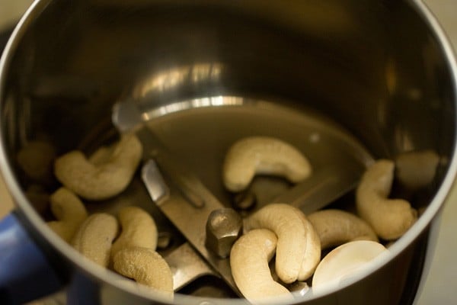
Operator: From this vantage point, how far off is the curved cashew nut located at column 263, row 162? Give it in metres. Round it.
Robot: 0.35m
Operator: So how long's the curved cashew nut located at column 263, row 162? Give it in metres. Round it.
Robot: 0.03m
